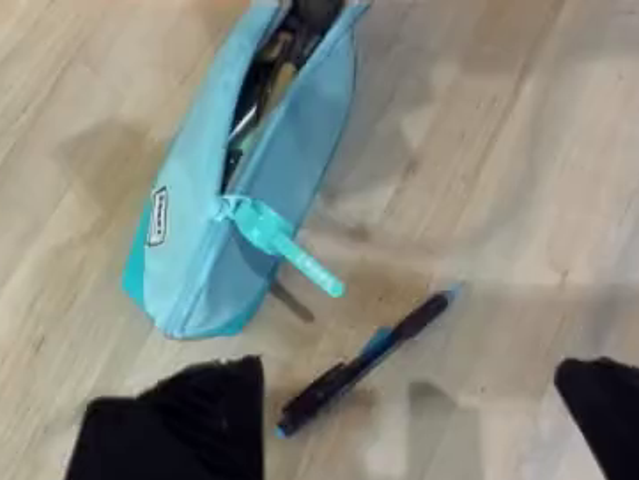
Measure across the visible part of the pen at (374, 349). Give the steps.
Physical size ≈ 13.2 cm
Opposite edges: (278, 428), (447, 290)
Size in the image = √((447 - 278)² + (428 - 290)²) = 218 px
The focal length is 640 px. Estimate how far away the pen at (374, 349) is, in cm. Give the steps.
Depth = focal length × physical size / size in the image = 640 × 13.2 / 218 = 38.8 cm
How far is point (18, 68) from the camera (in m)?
0.420
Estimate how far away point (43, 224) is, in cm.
39.9
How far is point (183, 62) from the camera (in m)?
0.425
